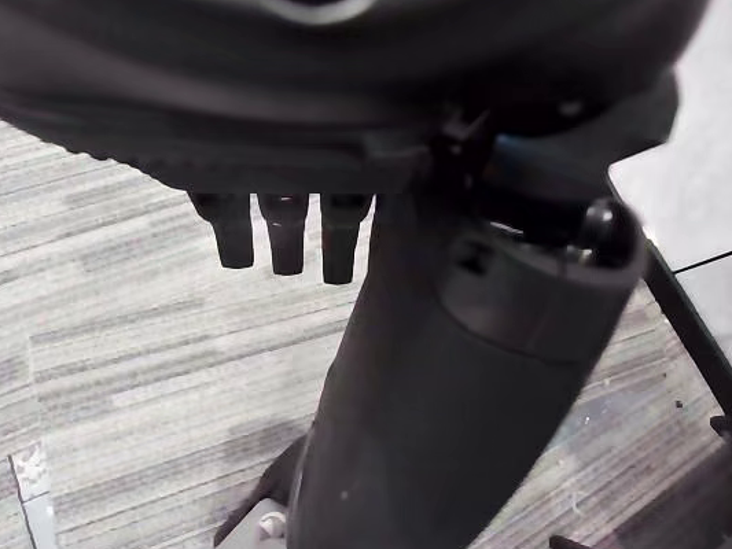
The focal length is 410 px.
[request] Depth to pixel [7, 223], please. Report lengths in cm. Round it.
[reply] The depth is 58cm.
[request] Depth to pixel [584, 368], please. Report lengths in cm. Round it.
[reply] The depth is 6cm.
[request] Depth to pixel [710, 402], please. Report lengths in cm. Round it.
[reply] The depth is 81cm.
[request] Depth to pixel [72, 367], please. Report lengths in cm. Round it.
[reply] The depth is 53cm.
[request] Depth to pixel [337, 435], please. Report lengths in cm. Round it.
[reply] The depth is 8cm.
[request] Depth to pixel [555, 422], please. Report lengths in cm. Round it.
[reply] The depth is 6cm.
